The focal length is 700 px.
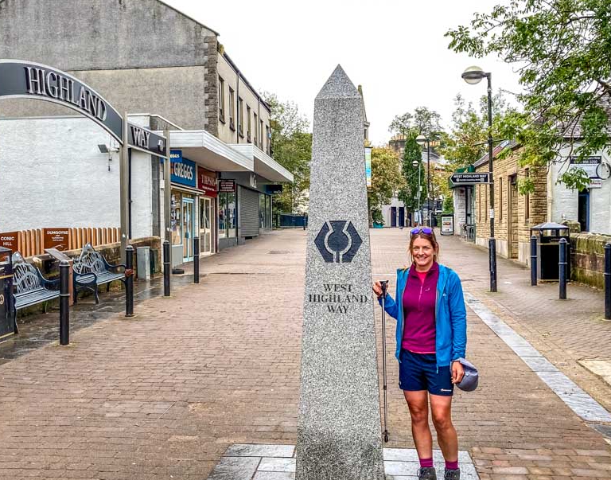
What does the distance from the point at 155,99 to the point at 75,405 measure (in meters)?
22.6

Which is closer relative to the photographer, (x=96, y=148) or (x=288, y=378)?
(x=288, y=378)

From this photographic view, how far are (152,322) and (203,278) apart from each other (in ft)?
24.3

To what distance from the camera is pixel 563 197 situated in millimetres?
22809

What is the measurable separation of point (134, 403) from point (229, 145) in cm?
1966

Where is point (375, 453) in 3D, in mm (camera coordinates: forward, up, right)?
(4004, -1232, 402)

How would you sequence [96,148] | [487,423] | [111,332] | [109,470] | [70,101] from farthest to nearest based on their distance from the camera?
[96,148] > [70,101] > [111,332] > [487,423] > [109,470]

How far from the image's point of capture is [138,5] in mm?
27332

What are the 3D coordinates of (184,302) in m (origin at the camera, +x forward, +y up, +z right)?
(13.61, -1.22, -2.36)

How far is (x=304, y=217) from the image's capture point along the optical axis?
72.9 meters

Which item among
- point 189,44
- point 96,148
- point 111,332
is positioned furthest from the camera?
point 189,44

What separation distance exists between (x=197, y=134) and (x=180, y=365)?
14.2 metres

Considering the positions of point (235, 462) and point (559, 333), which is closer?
point (235, 462)

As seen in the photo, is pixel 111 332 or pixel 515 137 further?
pixel 515 137

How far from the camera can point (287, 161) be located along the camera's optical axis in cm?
6385

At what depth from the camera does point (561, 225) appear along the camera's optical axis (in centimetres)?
1655

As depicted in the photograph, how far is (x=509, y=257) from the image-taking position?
26007 millimetres

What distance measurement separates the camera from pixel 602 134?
38.2ft

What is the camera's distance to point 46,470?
467 cm

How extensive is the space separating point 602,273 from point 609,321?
4.55 m

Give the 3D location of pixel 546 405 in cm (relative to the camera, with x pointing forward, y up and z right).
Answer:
(634, -151, 219)

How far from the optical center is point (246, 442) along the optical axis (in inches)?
206

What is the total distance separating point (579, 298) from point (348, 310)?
10913mm
